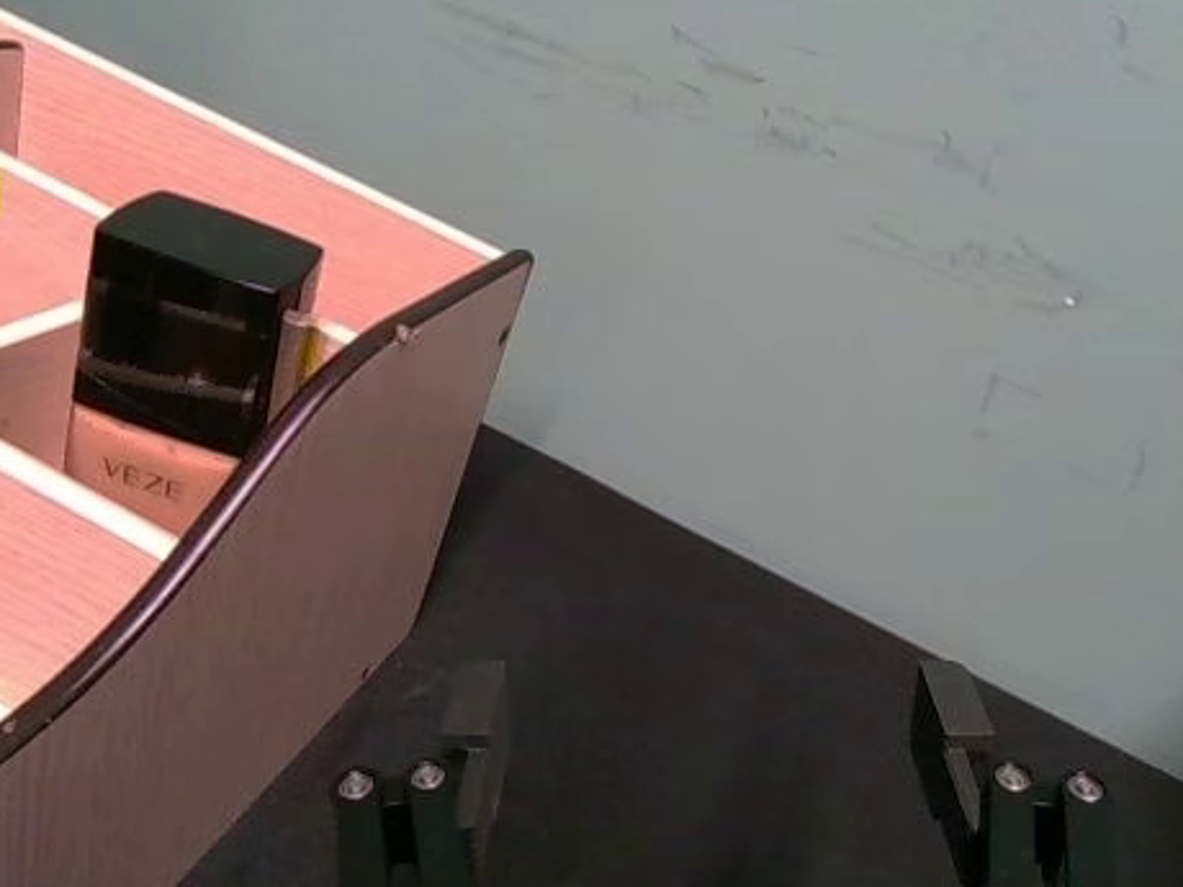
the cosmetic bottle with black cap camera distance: 19.4 cm
